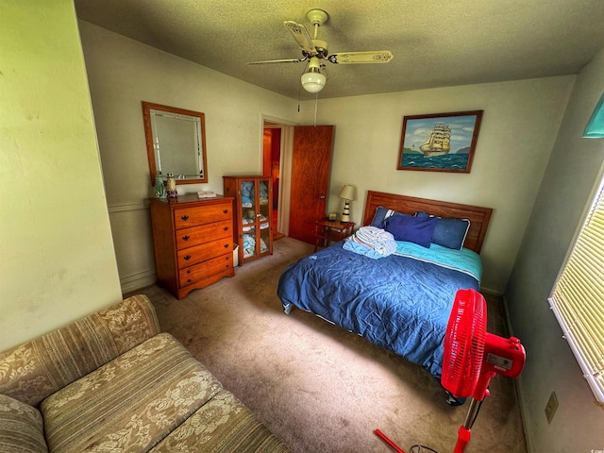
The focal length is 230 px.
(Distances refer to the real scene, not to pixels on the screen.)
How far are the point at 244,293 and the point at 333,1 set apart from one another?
2605 millimetres

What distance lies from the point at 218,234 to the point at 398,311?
2013mm

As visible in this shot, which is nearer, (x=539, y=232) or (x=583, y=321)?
(x=583, y=321)

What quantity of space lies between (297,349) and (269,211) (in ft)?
6.81

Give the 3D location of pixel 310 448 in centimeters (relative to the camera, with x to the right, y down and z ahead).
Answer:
(4, 121, 125)

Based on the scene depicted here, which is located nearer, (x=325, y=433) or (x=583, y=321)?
(x=583, y=321)

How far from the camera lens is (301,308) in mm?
2086

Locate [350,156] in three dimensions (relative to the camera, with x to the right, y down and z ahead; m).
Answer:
(0.76, -1.10, 3.62)

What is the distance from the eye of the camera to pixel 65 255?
127 centimetres

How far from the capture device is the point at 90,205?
131 cm

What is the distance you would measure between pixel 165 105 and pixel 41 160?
1.60 meters

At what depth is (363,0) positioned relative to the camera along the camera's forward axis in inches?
54.8

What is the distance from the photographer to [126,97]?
217 cm

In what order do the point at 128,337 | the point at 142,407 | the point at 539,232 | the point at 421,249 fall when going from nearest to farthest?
1. the point at 142,407
2. the point at 128,337
3. the point at 539,232
4. the point at 421,249

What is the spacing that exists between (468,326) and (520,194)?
2665mm

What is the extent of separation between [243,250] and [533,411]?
3.02 m

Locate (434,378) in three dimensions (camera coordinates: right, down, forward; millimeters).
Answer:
(957, 1100, 1664)

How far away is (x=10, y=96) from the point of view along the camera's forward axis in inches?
40.7

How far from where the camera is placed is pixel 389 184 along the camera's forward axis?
3330 mm

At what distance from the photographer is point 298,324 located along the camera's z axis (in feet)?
7.19

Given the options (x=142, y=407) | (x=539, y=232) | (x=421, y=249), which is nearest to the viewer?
(x=142, y=407)

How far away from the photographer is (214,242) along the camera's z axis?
8.66 ft

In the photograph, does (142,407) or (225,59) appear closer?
(142,407)
